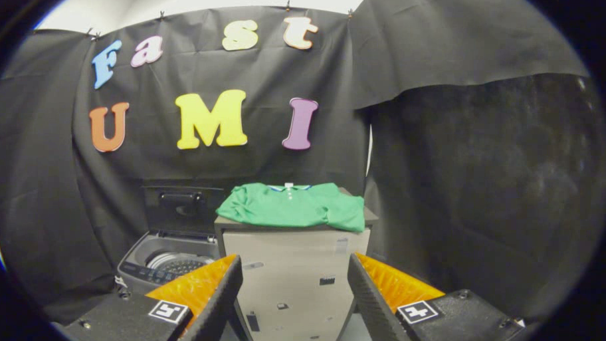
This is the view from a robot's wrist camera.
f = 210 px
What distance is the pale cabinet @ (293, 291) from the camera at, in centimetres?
49.9 cm
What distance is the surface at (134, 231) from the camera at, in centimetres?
97.5 cm
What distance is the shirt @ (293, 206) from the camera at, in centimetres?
52.0 cm
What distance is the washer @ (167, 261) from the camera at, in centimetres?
64.2 cm
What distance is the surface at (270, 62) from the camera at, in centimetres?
93.9 cm
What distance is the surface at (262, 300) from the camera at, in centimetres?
50.0 cm
